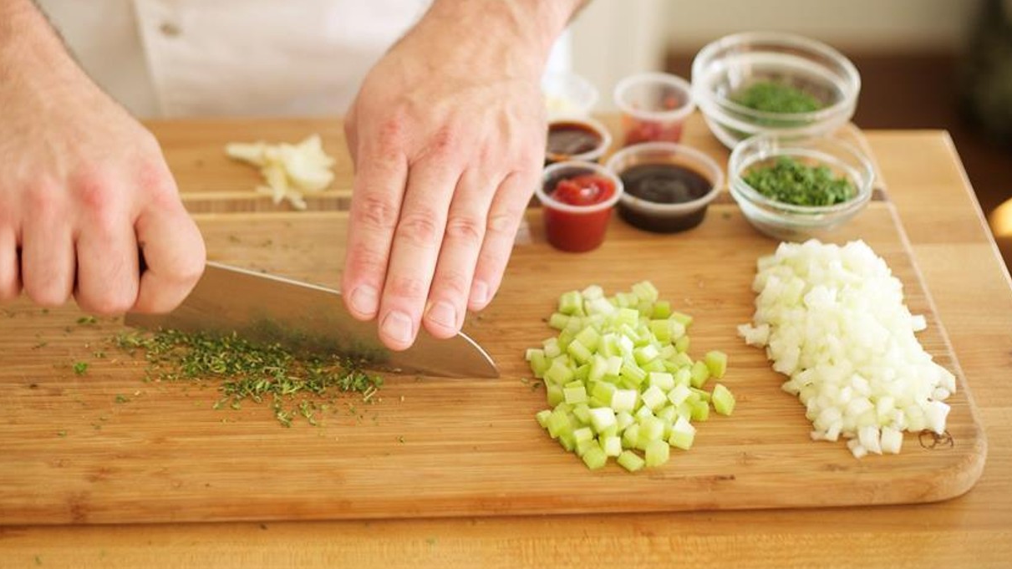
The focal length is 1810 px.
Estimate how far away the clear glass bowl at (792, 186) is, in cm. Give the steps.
Edges: (726, 184), (875, 184)
Physical size ≈ 7.6 cm
Size in pixels = 875 - 726 = 149 px
Distance from the camera = focal length · physical size / size in pixels = 1810 · 7.6 / 149 = 92.3 cm
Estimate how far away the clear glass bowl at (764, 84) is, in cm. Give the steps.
Edges: (690, 91), (860, 91)
Physical size ≈ 9.6 cm
Size in pixels = 860 - 690 = 170 px
Distance from the camera = focal length · physical size / size in pixels = 1810 · 9.6 / 170 = 102.2 cm
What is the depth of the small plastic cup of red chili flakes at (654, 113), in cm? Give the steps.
Edges: (614, 104), (694, 104)
Physical size ≈ 4.4 cm
Size in pixels = 694 - 614 = 80 px
Distance from the camera = focal length · physical size / size in pixels = 1810 · 4.4 / 80 = 99.6 cm
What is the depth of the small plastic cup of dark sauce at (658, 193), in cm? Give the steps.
Edges: (608, 168), (721, 168)
Physical size ≈ 5.8 cm
Size in pixels = 721 - 608 = 113 px
Distance from the camera = focal length · physical size / size in pixels = 1810 · 5.8 / 113 = 92.9 cm
